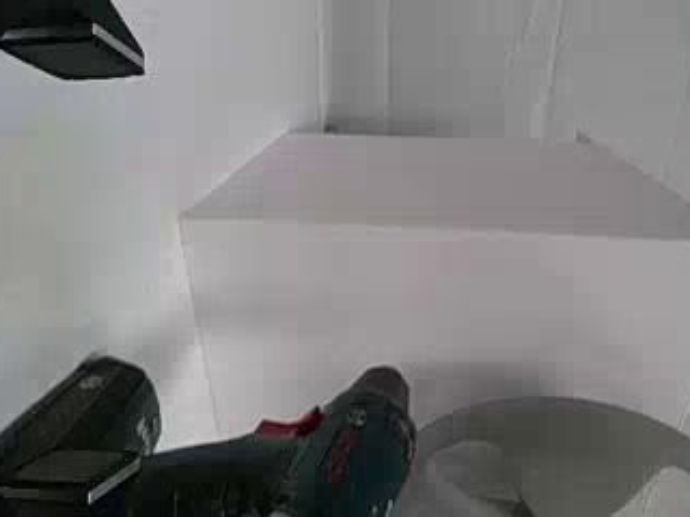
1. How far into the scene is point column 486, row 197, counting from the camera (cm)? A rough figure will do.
approx. 38 centimeters
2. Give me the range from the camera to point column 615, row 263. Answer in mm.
approx. 312 millimeters
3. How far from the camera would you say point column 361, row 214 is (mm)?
approx. 349 millimeters
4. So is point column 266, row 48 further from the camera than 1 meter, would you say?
nope
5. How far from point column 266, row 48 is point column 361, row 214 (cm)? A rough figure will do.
approx. 29 centimeters
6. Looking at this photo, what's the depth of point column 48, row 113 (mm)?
approx. 228 millimeters
